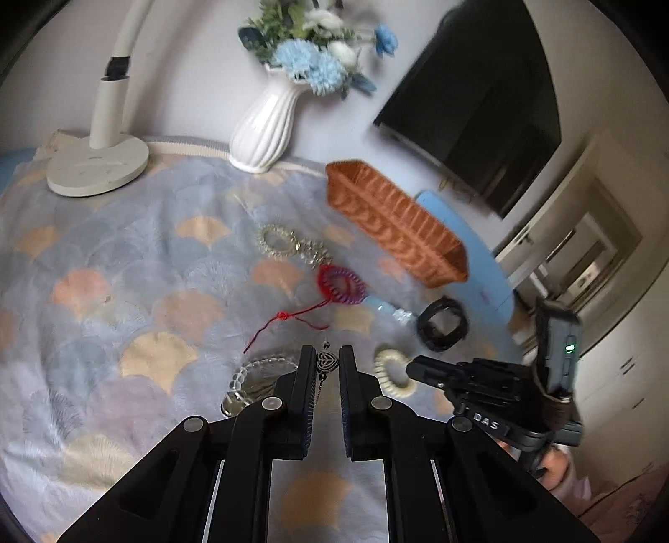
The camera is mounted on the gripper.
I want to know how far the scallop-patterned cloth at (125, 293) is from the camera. Looks like 159 mm.
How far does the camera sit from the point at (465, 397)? It's 168 mm away.
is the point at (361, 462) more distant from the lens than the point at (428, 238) no
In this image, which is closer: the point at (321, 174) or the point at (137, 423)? Pretty sure it's the point at (137, 423).
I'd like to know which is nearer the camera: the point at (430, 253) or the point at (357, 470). The point at (357, 470) is nearer the lens.
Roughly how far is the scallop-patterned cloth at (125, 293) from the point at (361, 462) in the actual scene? The distance is about 232 mm.
